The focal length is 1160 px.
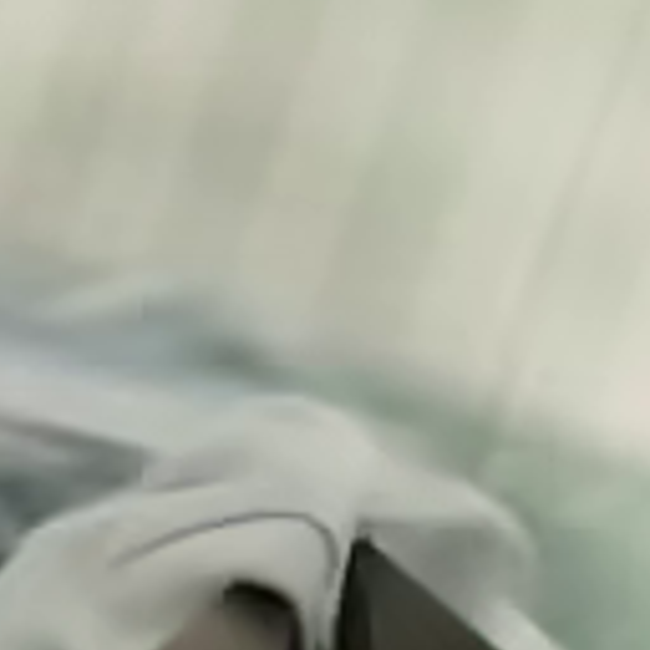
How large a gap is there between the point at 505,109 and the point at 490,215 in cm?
4.1

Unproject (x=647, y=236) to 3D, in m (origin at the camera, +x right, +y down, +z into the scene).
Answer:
(0.118, -0.033, 0.428)

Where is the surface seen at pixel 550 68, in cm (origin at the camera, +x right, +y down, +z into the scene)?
(8.5, -9.7, 44.2)

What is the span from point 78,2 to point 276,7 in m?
0.09

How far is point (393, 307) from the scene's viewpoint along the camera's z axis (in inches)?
17.91

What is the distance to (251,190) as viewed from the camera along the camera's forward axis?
469mm

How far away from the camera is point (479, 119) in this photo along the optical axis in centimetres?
44.9

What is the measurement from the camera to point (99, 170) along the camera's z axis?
1.582 feet

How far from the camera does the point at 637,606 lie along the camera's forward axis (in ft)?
1.37

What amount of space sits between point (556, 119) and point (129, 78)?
17.4cm

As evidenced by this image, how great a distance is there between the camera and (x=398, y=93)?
457 millimetres

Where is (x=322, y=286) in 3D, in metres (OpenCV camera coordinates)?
(-0.001, -0.015, 0.463)

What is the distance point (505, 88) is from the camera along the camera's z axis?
1.465ft

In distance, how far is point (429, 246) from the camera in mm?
453

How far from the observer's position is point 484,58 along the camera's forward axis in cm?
44.9

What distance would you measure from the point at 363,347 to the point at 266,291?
4.5 centimetres

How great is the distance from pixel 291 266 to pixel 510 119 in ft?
0.34

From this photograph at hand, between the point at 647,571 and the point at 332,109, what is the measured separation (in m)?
0.21
